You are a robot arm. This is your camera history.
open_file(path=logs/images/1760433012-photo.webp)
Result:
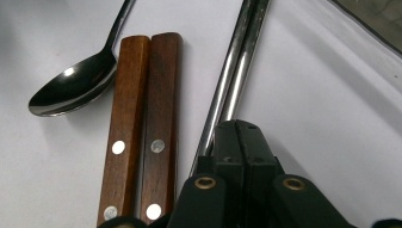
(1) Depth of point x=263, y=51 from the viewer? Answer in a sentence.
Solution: Measured from the camera, point x=263, y=51 is 134 mm away.
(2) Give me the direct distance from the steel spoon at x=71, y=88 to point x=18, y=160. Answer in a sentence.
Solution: Going straight from the steel spoon at x=71, y=88 to point x=18, y=160 covers 46 mm.
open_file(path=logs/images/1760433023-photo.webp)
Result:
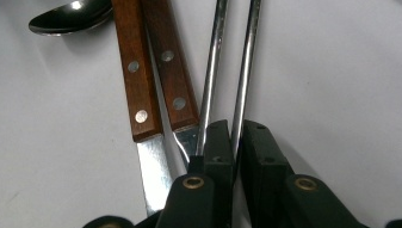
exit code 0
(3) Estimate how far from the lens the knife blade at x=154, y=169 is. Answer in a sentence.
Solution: The range from the camera to the knife blade at x=154, y=169 is 114 mm.
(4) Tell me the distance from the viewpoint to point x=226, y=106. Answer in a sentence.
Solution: The camera sees point x=226, y=106 at a depth of 123 mm.
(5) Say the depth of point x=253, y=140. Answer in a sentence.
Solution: In camera coordinates, point x=253, y=140 has a depth of 81 mm.
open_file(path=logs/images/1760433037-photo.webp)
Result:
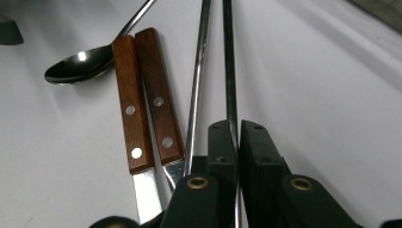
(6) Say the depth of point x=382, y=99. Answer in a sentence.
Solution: In camera coordinates, point x=382, y=99 has a depth of 135 mm.
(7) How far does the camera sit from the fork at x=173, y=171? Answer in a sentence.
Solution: Along the camera's viewing axis, the fork at x=173, y=171 is 137 mm out.
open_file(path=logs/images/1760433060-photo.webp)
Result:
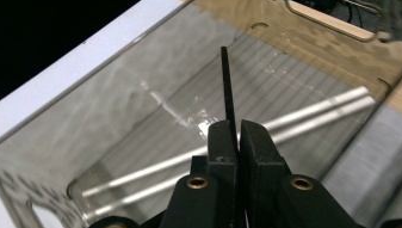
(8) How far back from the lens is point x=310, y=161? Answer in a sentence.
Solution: The depth of point x=310, y=161 is 192 mm.
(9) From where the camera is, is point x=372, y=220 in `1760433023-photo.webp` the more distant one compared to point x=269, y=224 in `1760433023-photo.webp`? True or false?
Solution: True.
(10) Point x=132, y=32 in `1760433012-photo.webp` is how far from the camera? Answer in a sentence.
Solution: Point x=132, y=32 in `1760433012-photo.webp` sits 154 mm from the camera.
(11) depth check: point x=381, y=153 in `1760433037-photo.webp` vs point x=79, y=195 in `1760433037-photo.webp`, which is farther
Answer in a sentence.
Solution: Out of point x=381, y=153 in `1760433037-photo.webp` and point x=79, y=195 in `1760433037-photo.webp`, the one further from the camera is point x=79, y=195 in `1760433037-photo.webp`.
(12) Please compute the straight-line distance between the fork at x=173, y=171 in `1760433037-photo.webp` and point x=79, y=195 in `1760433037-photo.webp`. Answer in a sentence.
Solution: The vector from the fork at x=173, y=171 in `1760433037-photo.webp` to point x=79, y=195 in `1760433037-photo.webp` has a length of 59 mm.
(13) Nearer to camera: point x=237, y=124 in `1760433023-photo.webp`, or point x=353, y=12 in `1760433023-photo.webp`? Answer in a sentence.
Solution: Of point x=237, y=124 in `1760433023-photo.webp` and point x=353, y=12 in `1760433023-photo.webp`, the shallower in depth is point x=237, y=124 in `1760433023-photo.webp`.
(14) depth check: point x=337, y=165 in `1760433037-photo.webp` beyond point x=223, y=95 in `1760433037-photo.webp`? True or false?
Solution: False.
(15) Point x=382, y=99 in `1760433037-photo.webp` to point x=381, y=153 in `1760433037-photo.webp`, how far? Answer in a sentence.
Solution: The 3D distance between point x=382, y=99 in `1760433037-photo.webp` and point x=381, y=153 in `1760433037-photo.webp` comes to 31 mm.
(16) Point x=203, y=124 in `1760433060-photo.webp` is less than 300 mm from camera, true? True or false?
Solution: True.
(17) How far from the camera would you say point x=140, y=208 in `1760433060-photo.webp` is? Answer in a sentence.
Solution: Looking through the camera, point x=140, y=208 in `1760433060-photo.webp` is about 198 mm away.
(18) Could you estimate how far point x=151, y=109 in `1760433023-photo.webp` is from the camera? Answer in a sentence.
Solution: The picture puts point x=151, y=109 in `1760433023-photo.webp` at a depth of 118 mm.
